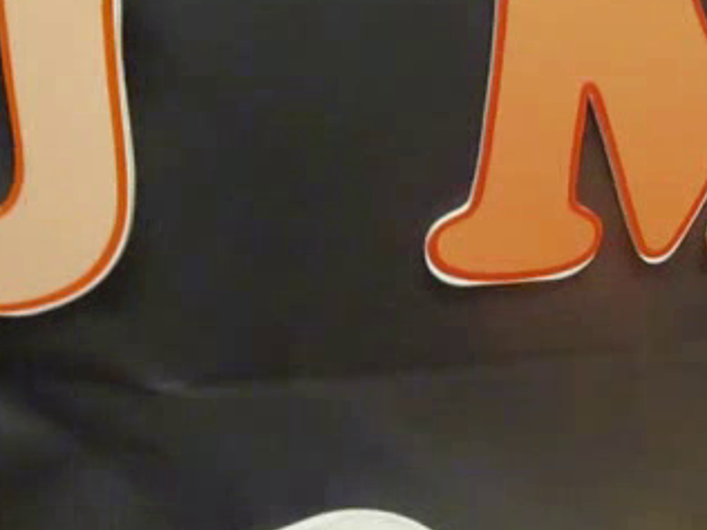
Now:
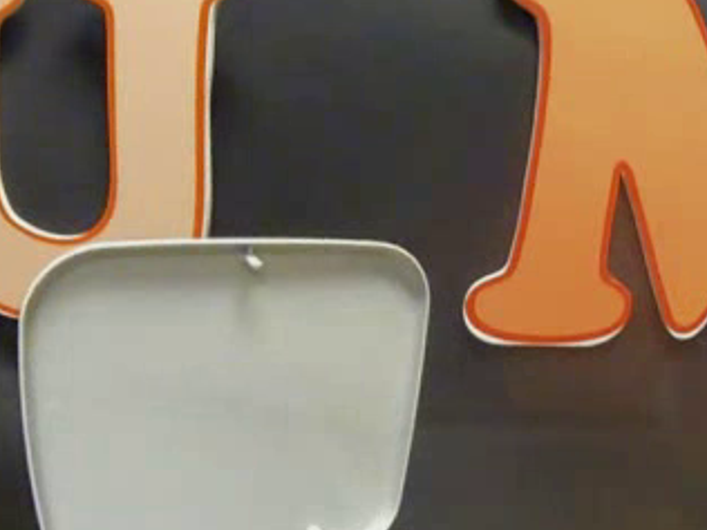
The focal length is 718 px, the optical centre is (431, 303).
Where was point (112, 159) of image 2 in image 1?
[15, 123]
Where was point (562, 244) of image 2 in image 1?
[527, 174]
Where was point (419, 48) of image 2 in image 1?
out of view
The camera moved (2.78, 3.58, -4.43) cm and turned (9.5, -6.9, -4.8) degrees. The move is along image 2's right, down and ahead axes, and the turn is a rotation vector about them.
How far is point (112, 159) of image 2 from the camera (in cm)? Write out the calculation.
Same point in image 1: (15, 123)
Lens distortion: too large to triangulate
Estimated depth ≈ 42.8 cm
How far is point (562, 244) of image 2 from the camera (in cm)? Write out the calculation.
Same point in image 1: (527, 174)
Lens distortion: too large to triangulate
Estimated depth ≈ 48.2 cm
